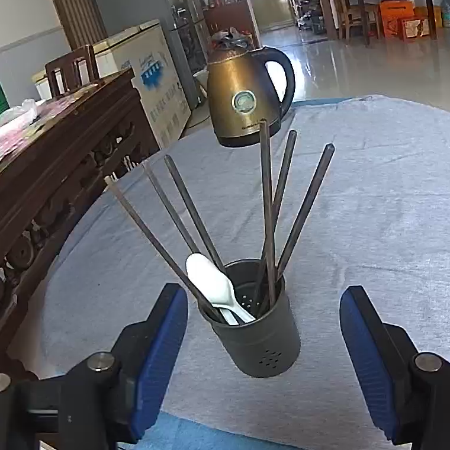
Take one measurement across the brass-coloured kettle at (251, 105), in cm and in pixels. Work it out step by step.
Real span ≈ 20.9 cm
Edge pixels: (250, 50), (252, 144)
Span in the image = √((252 − 250)² + (144 − 50)²) = 94 px
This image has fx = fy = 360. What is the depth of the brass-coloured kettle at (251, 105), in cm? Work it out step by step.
Depth = focal length × real span ÷ span in the image = 360 × 20.9 ÷ 94 = 80.0 cm
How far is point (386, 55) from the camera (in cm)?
326.3
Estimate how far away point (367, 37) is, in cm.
386.4
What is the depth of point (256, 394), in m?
0.325
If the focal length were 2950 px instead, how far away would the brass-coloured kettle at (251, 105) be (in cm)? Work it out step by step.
Depth = focal length × real span ÷ span in the image = 2950 × 20.9 ÷ 94 = 655.9 cm
